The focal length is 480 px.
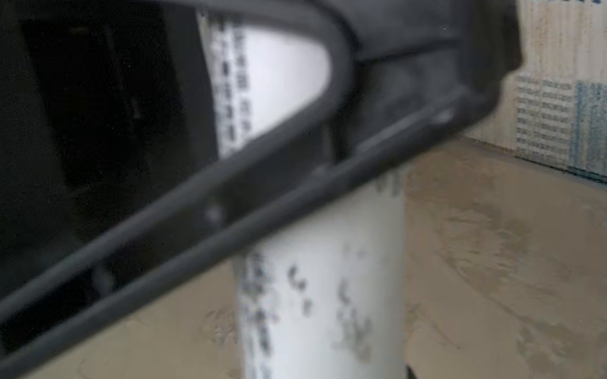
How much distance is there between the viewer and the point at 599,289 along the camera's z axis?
1.446 feet

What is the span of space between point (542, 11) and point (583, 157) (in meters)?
0.172

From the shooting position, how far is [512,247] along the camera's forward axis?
50.1 cm

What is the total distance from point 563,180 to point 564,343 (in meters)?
0.198

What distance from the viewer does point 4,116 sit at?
6.2cm

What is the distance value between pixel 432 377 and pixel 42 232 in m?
0.421

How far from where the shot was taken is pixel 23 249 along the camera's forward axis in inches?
2.59

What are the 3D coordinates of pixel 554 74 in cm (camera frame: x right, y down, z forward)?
(28.4, -12.3, 51.5)

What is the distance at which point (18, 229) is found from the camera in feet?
0.213

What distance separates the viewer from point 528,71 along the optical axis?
53.5cm

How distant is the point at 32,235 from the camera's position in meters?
0.067

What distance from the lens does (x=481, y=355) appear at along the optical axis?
43.4 cm

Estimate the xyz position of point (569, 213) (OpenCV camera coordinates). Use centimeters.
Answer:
(28.7, 2.2, 50.8)

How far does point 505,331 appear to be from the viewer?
1.449ft

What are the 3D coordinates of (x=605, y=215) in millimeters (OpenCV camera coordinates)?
(319, 23, 495)
